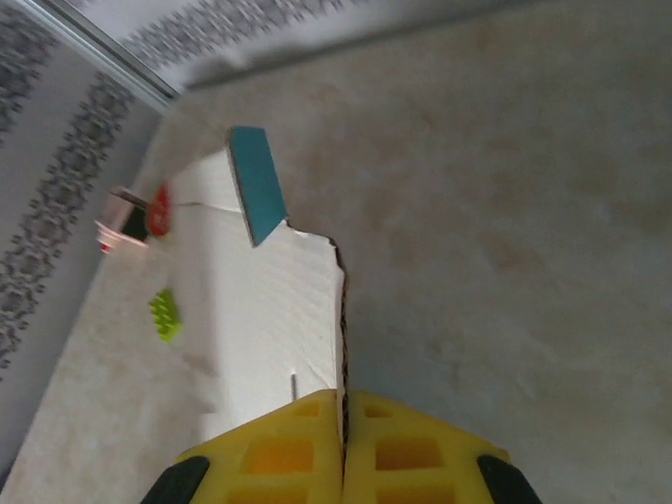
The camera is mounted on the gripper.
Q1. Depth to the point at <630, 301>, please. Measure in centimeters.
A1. 25.7

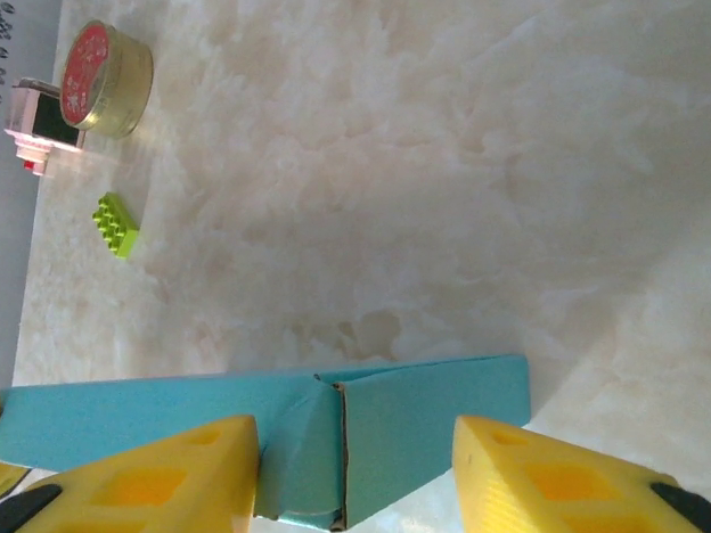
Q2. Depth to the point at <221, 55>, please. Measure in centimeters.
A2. 34.8

